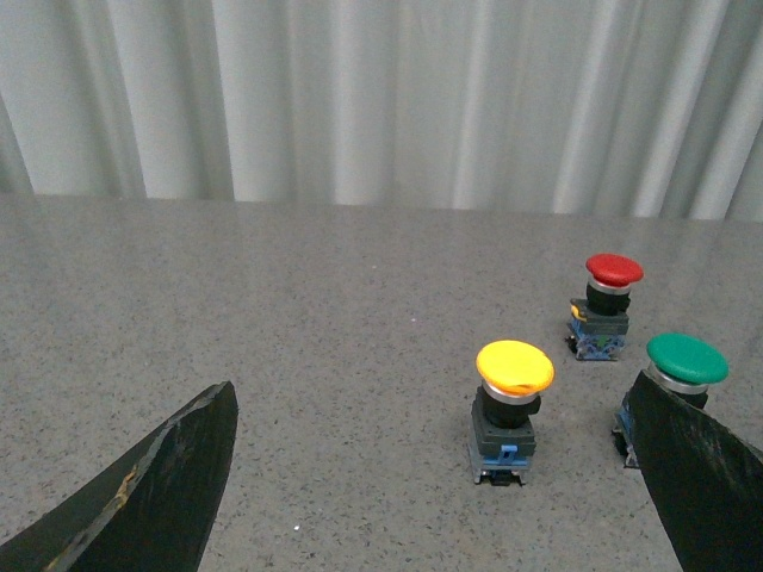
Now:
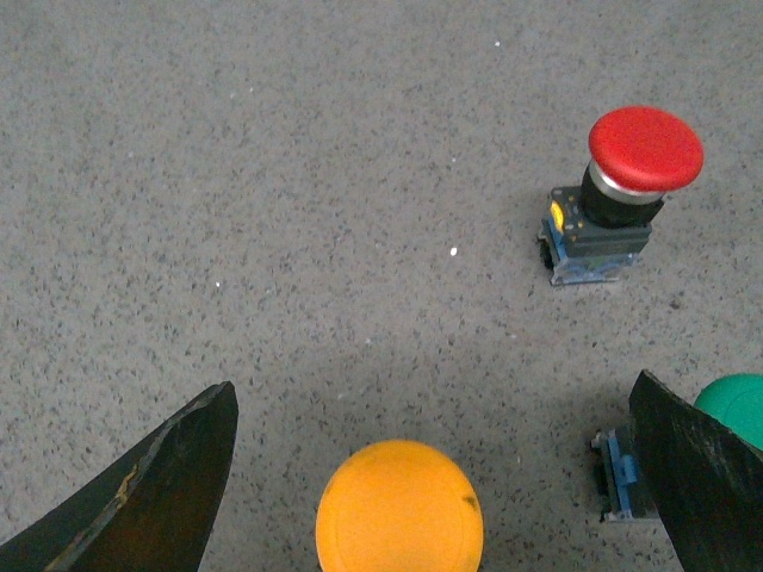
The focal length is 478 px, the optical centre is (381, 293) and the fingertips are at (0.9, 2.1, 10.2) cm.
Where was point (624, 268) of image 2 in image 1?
[619, 350]
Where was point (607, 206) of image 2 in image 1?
[601, 298]
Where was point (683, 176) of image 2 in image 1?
[635, 276]
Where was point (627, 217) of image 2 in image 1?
[613, 304]
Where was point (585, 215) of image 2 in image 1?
[590, 309]
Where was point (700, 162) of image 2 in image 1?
[642, 271]
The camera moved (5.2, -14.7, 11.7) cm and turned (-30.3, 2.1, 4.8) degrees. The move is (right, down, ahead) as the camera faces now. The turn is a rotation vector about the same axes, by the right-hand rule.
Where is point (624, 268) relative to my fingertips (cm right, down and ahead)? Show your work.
In image 1: (619, 350)
Lens distortion: small
Without the rotation = (619, 350) rotated by (30.3, -2.1, -4.8) degrees = (611, 65)
Disparity in y = 65 - 268 = -203 px
Pixels from centre = 65 - 293 = -228 px
Depth = (focal length * move down - pixels from centre * move ahead) / disparity = (478 * (-14.7) - (-228) * 11.7) / (-203) = (-7026.6 - (-2667.6)) / (-203) = -4359 / (-203) = 21.5 cm
Right of the camera = (x - centre x) * depth / focal length = (624 - 381) * 21.5 / 478 = 10.9 cm
Down from the camera = (y - centre y) * depth / focal length = (268 - 293) * 21.5 / 478 = -1.1 cm
From the fingertips = (right, down, depth) - fingertips = (10.9, -1.1, 21.5) - (0.9, 2.1, 10.2) = (10.0, -3.2, 11.3) cm
Is that point where the fingertips would close? no
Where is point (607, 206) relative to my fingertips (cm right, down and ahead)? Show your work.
In image 1: (601, 298)
Lens distortion: small
Without the rotation = (601, 298) rotated by (30.3, -2.1, -4.8) degrees = (601, 1)
Disparity in y = 1 - 206 = -205 px
Pixels from centre = 1 - 293 = -292 px
Depth = (focal length * move down - pixels from centre * move ahead) / disparity = (478 * (-14.7) - (-292) * 11.7) / (-205) = (-7026.6 - (-3416.4)) / (-205) = -3610.2 / (-205) = 17.6 cm
Right of the camera = (x - centre x) * depth / focal length = (607 - 381) * 17.6 / 478 = 8.3 cm
Down from the camera = (y - centre y) * depth / focal length = (206 - 293) * 17.6 / 478 = -3.2 cm
From the fingertips = (right, down, depth) - fingertips = (8.3, -3.2, 17.6) - (0.9, 2.1, 10.2) = (7.4, -5.3, 7.4) cm
Is that point where the fingertips would close? no
